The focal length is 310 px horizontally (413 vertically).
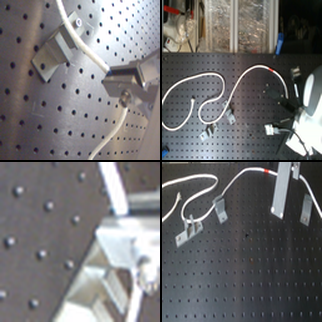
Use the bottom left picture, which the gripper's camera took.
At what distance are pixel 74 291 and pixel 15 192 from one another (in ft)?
0.222

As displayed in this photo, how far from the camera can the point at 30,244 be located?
0.638 feet

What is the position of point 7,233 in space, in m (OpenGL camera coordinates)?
(-0.044, 0.004, -0.183)

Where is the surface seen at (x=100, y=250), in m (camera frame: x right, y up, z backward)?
(0.015, -0.005, -0.232)

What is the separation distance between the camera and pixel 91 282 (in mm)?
218

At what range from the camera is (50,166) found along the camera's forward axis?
20.5cm

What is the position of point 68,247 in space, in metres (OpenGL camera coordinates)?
(-0.008, -0.003, -0.216)

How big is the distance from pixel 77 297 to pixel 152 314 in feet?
0.361

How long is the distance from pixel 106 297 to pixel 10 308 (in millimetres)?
75

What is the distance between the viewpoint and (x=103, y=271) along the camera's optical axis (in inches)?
8.13

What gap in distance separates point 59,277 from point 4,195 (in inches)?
2.31

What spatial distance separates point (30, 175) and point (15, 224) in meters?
0.027

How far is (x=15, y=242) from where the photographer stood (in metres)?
0.187

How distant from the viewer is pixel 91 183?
231 millimetres

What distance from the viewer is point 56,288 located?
0.687 feet

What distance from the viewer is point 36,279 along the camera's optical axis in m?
0.198

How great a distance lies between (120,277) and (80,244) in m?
0.051

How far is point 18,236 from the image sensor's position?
0.189 metres
